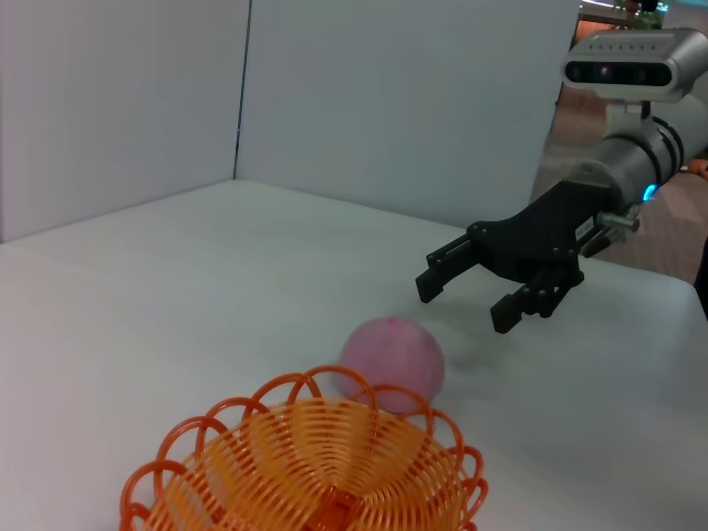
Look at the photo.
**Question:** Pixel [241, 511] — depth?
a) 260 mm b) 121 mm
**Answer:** a)

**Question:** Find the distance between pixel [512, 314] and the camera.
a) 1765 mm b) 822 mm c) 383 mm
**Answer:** c)

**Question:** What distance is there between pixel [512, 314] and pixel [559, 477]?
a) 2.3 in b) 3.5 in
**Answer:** b)

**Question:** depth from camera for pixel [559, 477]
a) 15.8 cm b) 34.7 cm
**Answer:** b)

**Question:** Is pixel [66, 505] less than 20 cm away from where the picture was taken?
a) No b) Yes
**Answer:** a)

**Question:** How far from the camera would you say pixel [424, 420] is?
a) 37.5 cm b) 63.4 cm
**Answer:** a)

